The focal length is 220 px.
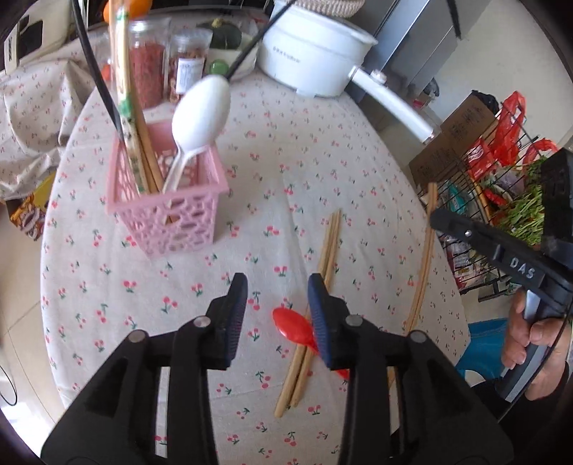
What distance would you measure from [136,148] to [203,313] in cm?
14.7

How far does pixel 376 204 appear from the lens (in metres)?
0.316

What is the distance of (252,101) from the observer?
1.102 feet

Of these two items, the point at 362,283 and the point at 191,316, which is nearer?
the point at 191,316

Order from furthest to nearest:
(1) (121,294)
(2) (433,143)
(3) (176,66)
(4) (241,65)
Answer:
1. (2) (433,143)
2. (4) (241,65)
3. (3) (176,66)
4. (1) (121,294)

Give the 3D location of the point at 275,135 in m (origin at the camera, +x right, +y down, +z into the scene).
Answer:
(-0.003, -0.135, 0.314)

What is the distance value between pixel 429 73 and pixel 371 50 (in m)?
0.636

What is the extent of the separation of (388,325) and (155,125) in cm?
31.6

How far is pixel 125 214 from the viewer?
0.364 feet

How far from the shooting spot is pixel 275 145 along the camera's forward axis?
11.93 inches

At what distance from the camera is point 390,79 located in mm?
513

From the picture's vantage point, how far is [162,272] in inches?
7.17

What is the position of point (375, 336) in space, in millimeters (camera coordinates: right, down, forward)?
(35, 40, 66)

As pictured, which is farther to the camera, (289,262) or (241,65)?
(241,65)

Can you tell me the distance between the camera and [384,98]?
1.125 ft

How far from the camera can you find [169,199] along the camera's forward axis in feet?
0.372

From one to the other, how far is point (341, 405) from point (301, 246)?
0.188 m

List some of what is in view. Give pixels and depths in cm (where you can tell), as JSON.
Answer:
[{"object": "pink basket", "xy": [168, 215], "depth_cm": 13.4}, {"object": "red spoon", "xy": [292, 327]}, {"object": "white spoon", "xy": [201, 111], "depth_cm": 11.4}]
